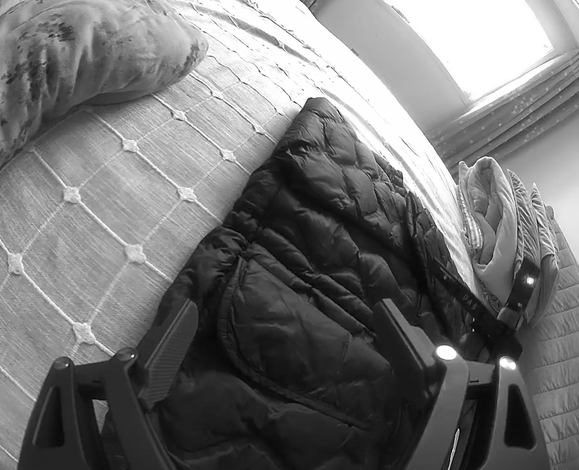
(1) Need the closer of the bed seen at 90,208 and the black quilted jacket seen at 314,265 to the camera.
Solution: The bed
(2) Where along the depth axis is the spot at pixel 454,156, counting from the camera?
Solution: 185 cm
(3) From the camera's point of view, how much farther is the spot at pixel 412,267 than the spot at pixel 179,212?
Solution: 15 cm
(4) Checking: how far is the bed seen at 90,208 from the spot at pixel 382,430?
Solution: 34 cm
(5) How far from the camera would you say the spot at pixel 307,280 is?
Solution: 21 cm
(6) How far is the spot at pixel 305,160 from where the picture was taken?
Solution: 24 cm
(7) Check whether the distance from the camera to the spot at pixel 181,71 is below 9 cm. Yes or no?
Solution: No
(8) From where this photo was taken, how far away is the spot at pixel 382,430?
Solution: 19 cm
